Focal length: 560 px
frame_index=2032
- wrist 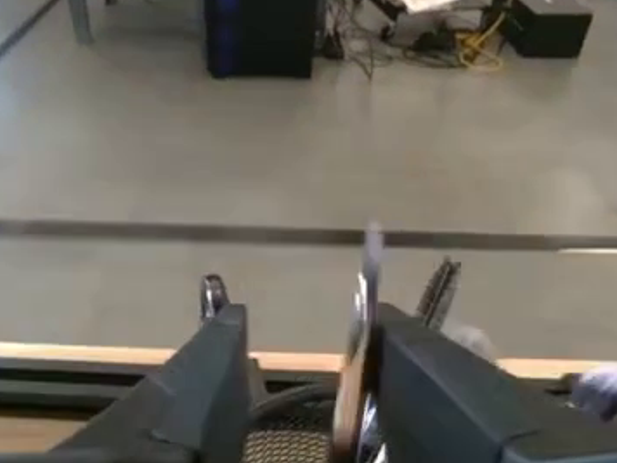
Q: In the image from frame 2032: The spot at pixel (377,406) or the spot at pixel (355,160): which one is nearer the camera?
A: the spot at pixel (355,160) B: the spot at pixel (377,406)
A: B
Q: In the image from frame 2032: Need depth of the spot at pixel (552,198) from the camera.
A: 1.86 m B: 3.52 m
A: A
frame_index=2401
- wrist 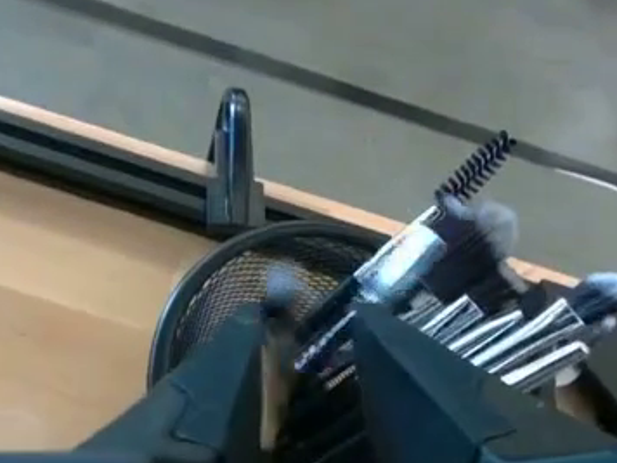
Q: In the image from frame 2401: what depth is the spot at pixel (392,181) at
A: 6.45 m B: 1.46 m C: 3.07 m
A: B
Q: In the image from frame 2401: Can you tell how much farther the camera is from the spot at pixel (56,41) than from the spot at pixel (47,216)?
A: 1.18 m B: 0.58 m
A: A
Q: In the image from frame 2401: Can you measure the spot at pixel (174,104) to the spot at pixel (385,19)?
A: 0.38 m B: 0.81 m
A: B
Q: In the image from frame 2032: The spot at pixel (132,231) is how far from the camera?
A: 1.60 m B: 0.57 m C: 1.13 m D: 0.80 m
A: A
